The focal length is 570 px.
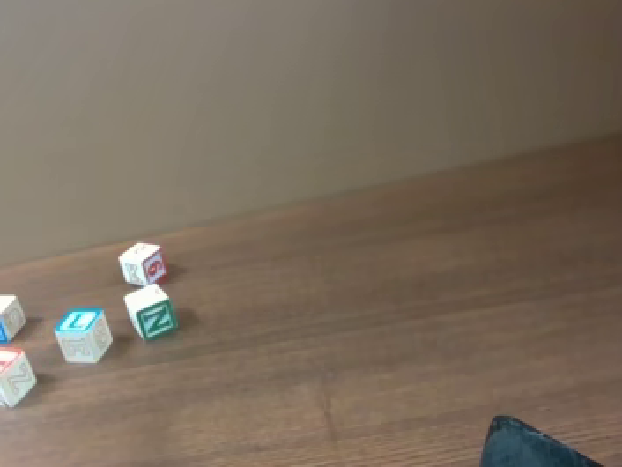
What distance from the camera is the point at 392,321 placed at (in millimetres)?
429

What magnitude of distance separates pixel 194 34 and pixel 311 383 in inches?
14.21

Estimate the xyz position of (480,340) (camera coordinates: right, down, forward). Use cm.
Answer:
(10.8, 7.0, 40.0)

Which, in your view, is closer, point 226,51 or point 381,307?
point 381,307

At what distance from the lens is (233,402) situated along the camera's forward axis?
369 millimetres

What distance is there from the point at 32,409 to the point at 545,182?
1.665 feet

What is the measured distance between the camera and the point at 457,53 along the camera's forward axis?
2.035 ft

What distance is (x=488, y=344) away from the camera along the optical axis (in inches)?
15.63

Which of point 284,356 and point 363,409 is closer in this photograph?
point 363,409

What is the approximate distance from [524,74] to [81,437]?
0.558 m

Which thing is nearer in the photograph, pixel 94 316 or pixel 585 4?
pixel 94 316

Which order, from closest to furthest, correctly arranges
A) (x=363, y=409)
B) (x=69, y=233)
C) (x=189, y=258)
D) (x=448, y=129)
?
(x=363, y=409), (x=189, y=258), (x=69, y=233), (x=448, y=129)

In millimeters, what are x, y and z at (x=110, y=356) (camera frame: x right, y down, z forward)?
(-156, 96, 425)

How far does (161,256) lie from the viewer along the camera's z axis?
51.7 centimetres

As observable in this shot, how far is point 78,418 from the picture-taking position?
0.367 meters

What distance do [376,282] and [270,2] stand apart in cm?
29.1

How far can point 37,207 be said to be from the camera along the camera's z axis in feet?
1.934

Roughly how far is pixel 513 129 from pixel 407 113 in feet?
0.400

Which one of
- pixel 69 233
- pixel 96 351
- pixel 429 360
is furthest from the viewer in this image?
pixel 69 233

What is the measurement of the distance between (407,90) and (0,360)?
47.1cm

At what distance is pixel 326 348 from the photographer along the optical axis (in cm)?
40.9

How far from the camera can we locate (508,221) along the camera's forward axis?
0.542 metres

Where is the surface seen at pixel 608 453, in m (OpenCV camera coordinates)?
(0.145, 0.110, 0.313)
